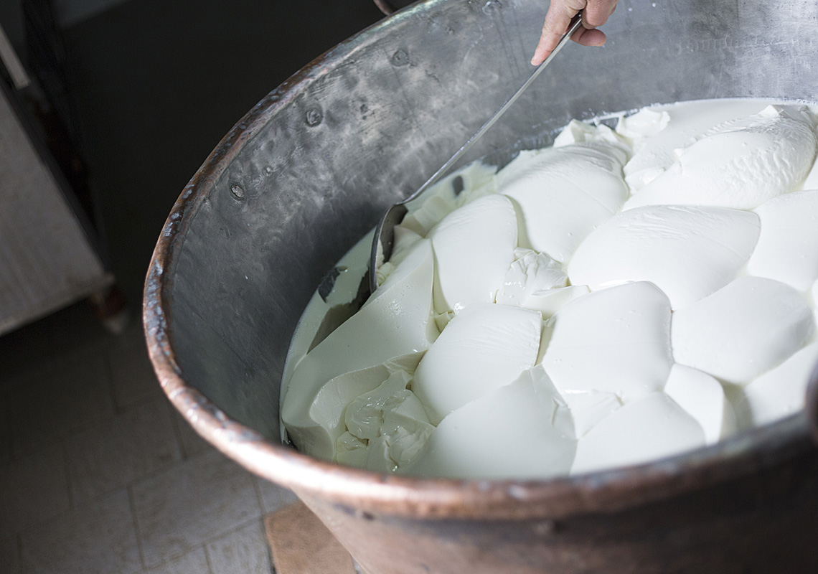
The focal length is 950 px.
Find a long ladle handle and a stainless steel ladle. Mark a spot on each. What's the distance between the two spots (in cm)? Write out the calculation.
Long ladle handle: pixel (501, 109), depth ~ 107.1 cm
Stainless steel ladle: pixel (401, 206), depth ~ 110.9 cm
Gap across the image ~ 15.5 cm
Depth gap = 110.9 - 107.1 = 3.8 cm
Straight-line distance = sqrt(gap across the image**2 + depth gap**2) = sqrt(15.5**2 + 3.8**2) = 16.0 cm
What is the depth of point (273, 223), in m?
1.03
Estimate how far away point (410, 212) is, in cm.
112.2
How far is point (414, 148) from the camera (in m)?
1.16
